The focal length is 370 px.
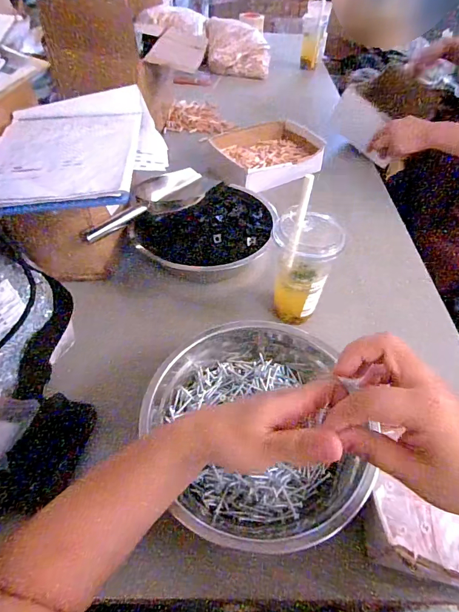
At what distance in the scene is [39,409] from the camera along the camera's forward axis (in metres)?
0.435

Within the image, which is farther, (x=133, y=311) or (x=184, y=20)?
(x=184, y=20)

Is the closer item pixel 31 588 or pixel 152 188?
pixel 31 588

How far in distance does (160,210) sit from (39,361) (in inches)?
11.33

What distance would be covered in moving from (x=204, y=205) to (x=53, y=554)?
1.667 ft

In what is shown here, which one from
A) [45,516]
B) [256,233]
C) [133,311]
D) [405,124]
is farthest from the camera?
[405,124]

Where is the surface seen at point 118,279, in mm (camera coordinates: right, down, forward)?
(-168, -40, 564)

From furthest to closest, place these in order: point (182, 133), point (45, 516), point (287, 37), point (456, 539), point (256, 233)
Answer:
point (287, 37), point (182, 133), point (256, 233), point (45, 516), point (456, 539)

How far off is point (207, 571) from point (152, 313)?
0.353 meters

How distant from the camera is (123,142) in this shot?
55.2 cm

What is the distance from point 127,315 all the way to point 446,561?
0.474 meters

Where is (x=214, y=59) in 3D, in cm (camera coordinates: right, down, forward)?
(-5.0, -83.6, 124.6)

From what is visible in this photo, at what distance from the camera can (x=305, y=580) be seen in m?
0.480

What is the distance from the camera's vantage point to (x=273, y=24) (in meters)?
1.954

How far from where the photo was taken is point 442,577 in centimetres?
30.3

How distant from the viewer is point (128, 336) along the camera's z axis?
1.739 ft

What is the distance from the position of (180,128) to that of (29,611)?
998 mm

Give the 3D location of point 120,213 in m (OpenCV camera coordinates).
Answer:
(-0.168, -0.145, 0.576)

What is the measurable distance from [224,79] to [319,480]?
51.28 inches

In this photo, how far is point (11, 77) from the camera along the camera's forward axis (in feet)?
1.561

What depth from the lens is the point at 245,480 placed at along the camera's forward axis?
37.4cm

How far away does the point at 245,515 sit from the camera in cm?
36.8

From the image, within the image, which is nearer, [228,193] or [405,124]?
[228,193]
